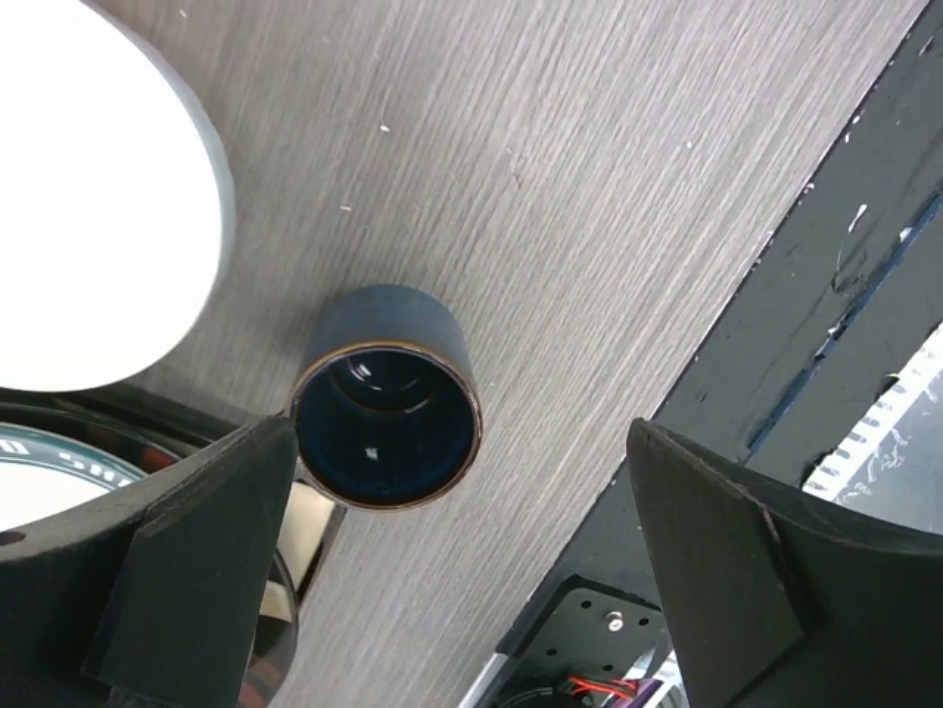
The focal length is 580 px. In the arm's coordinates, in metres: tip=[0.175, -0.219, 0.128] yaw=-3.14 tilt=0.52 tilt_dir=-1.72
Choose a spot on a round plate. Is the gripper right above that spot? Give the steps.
Round plate: at (120, 214)
Where the gripper would land: (450, 371)
Error right in the image ≈ -0.095 m
Error up in the image ≈ 0.049 m
Image right, in the arm's axes = (cos(yaw), sin(yaw)) = (cos(-3.14), sin(-3.14)) = (-1.000, -0.002)
Image up, in the arm's axes = (-sin(yaw), cos(yaw)) = (0.002, -1.000)
Move = error right * image right + error up * image up = -0.095 * (-1.000, -0.002) + 0.049 * (0.002, -1.000) = (0.095, -0.049) m
Target = tip + move = (0.175, -0.219) + (0.095, -0.049) = (0.270, -0.268) m
Length of the move = sqrt(0.095^2 + (-0.049)^2) = 0.107 m
Lined up (within 0.02 m)? 0.107 >= 0.02, so no
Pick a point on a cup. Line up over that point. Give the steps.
Cup: at (385, 406)
Where the gripper would land: (450, 371)
Error right in the image ≈ -0.024 m
Error up in the image ≈ -0.039 m
Image right, in the arm's axes = (cos(yaw), sin(yaw)) = (cos(-3.14), sin(-3.14)) = (-1.000, -0.002)
Image up, in the arm's axes = (-sin(yaw), cos(yaw)) = (0.002, -1.000)
Move = error right * image right + error up * image up = -0.024 * (-1.000, -0.002) + (-0.039) * (0.002, -1.000) = (0.024, 0.039) m
Target = tip + move = (0.175, -0.219) + (0.024, 0.039) = (0.199, -0.180) m
Length of the move = sqrt(0.024^2 + 0.039^2) = 0.046 m
Lined up to begin with (within 0.02 m)? 0.046 >= 0.02, so no
